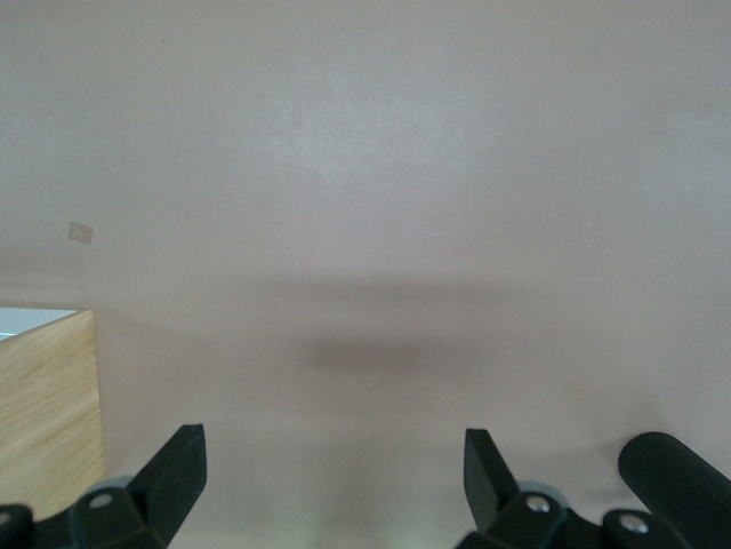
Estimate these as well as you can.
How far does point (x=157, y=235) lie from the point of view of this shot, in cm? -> Roughly 56.6 cm.
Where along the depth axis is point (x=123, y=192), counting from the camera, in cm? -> Roughly 55.6 cm.
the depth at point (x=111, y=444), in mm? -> Roughly 620 mm.
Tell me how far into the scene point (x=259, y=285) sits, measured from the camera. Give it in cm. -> Roughly 57.7 cm.
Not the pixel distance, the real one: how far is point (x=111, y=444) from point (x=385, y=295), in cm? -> Roughly 44.2 cm.
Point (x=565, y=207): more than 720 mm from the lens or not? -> No.
